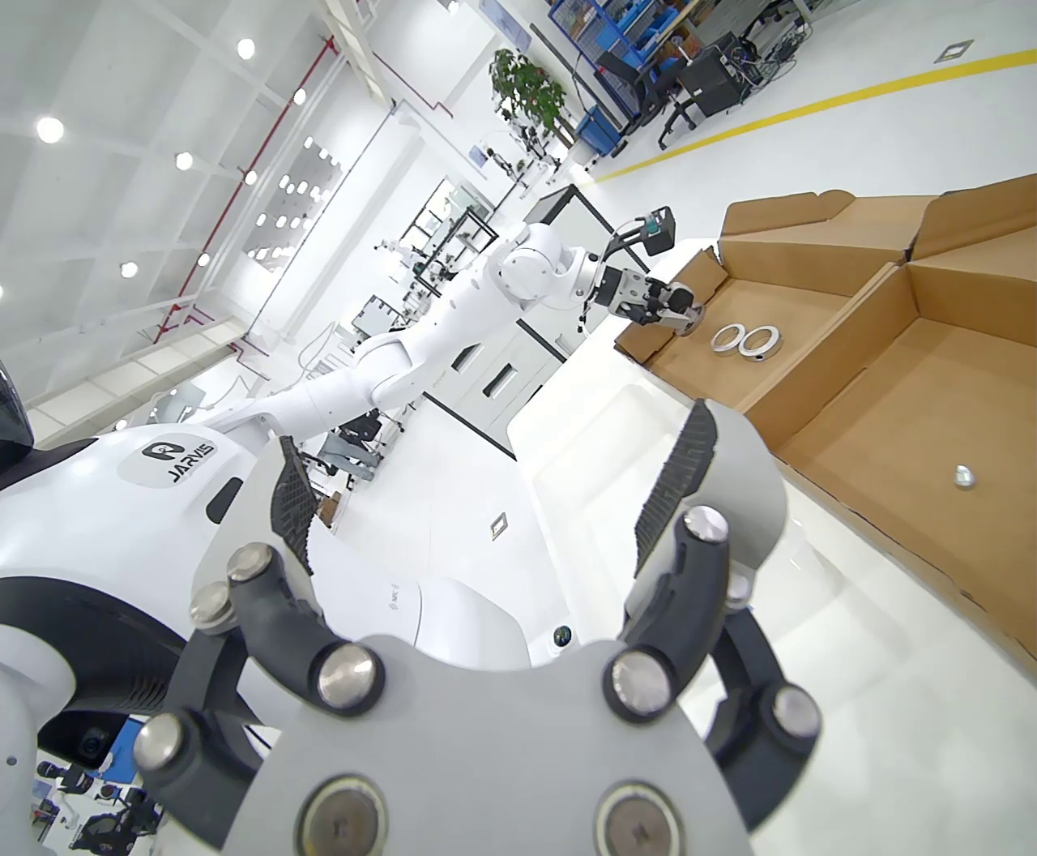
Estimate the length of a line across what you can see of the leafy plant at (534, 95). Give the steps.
True span ≈ 75.7 cm
Edges: (491, 79), (563, 106)
Span in pixels = √((563 − 491)² + (106 − 79)²) = 77 px
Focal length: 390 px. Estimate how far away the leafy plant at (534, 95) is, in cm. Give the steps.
Depth = focal length × true span / span in pixels = 390 × 75.7 / 77 = 383.4 cm
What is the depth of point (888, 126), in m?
1.45
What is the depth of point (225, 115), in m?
4.17
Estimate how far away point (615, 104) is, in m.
4.02
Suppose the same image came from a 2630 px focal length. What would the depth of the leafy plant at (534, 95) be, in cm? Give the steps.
Depth = focal length × true span / span in pixels = 2630 × 75.7 / 77 = 2585.6 cm
